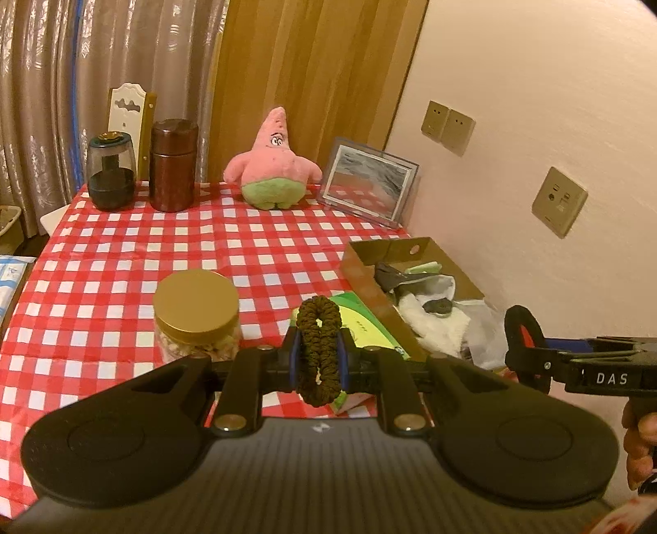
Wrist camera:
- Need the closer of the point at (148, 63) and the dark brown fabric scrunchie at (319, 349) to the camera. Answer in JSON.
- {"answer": "dark brown fabric scrunchie at (319, 349)"}
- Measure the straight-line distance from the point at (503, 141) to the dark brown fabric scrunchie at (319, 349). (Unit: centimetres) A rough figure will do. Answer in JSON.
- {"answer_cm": 56}
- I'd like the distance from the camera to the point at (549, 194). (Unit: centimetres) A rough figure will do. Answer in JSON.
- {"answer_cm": 40}
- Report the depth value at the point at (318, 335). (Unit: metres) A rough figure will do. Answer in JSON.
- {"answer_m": 0.13}
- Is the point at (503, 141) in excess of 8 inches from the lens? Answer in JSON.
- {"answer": true}
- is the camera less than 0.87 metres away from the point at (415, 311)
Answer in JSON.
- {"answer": true}
